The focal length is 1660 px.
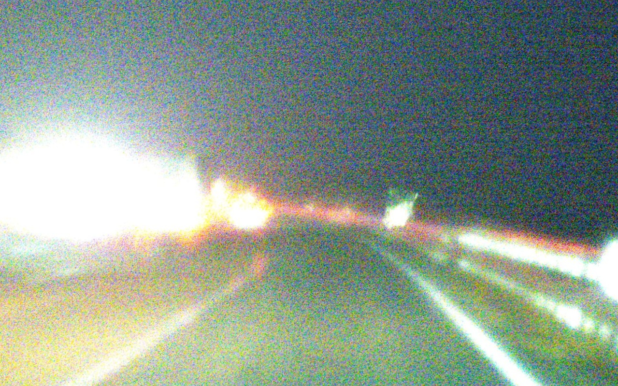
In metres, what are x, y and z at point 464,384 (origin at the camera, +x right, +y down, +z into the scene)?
(1.33, 1.63, 14.14)

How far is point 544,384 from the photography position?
14.4 m

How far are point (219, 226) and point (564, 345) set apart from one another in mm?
60201

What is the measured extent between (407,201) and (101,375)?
5225cm

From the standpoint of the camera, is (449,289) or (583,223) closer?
(583,223)

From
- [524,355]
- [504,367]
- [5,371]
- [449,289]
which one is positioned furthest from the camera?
[449,289]

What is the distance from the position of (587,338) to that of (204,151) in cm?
6031

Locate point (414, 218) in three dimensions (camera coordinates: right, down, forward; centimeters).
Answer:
(422, 102, 6623)

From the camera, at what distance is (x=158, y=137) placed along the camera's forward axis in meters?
78.2

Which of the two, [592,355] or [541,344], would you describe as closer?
[592,355]

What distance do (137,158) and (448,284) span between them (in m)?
48.2

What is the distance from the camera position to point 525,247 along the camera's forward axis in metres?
29.9

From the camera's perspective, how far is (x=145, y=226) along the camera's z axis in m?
78.6

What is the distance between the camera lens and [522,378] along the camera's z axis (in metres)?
15.2

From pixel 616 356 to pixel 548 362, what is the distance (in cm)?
81

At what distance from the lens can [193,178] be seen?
7838 centimetres

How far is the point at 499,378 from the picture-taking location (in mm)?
15079

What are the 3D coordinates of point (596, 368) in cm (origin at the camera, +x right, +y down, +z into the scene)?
(293, 178, 1683)

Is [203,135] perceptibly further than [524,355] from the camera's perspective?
Yes

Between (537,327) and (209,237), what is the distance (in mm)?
58235

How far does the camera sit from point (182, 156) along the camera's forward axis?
78.4m

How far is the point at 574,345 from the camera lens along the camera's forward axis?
18.4 metres

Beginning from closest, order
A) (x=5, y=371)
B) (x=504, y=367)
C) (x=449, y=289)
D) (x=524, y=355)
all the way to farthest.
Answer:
(x=5, y=371) < (x=504, y=367) < (x=524, y=355) < (x=449, y=289)
